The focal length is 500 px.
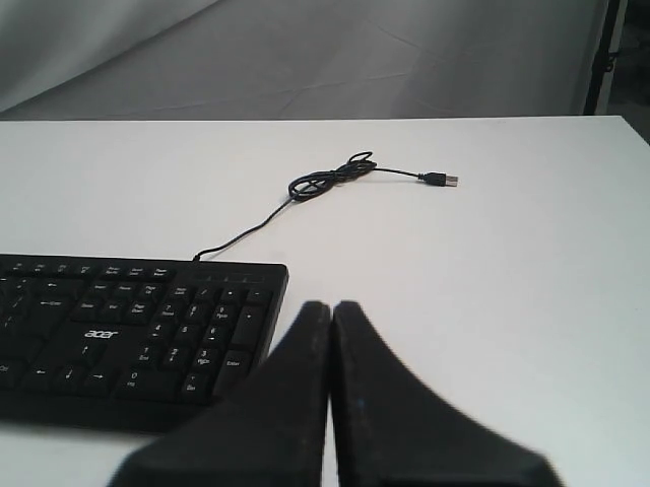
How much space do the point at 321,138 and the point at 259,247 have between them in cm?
23.0

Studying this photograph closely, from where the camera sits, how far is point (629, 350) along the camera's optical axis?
0.320m

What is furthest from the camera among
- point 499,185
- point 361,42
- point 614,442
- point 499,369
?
point 361,42

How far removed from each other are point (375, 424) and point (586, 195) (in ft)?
1.586

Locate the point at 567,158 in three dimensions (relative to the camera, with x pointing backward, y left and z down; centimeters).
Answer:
(-54.6, -26.3, -7.0)

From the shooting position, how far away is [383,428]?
6.4 centimetres

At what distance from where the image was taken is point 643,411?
0.283 meters

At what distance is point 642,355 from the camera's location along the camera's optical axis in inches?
12.42

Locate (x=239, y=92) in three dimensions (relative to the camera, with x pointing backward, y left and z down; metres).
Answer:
(-1.160, 0.197, -0.302)

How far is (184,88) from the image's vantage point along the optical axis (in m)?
1.161

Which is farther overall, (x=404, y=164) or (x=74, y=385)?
(x=404, y=164)

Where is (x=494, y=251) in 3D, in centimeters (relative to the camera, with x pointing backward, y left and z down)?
(-41.2, -13.9, 2.3)

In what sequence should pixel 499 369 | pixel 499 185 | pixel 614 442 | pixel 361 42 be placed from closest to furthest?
pixel 614 442, pixel 499 369, pixel 499 185, pixel 361 42

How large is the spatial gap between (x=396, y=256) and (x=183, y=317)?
0.178 metres

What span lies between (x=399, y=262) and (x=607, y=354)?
0.154 m

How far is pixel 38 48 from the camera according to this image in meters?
1.105

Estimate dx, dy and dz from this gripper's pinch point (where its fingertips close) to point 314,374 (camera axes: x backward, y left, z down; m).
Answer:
(0.039, 0.003, -0.009)

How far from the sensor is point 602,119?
24.89 inches

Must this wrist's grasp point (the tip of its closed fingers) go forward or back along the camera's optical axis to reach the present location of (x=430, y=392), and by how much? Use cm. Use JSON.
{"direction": "back", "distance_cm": 4.5}

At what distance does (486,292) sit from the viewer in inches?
14.57

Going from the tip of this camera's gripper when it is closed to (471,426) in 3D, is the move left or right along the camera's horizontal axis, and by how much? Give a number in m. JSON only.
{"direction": "right", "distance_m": 0.018}

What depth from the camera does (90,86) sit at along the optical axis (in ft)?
3.818

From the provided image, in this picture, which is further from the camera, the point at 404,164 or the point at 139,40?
the point at 139,40

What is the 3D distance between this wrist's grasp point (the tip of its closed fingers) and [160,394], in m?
0.190

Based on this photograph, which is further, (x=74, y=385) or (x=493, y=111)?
(x=493, y=111)

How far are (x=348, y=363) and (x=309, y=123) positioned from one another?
59.1 cm

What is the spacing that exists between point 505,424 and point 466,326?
0.247ft
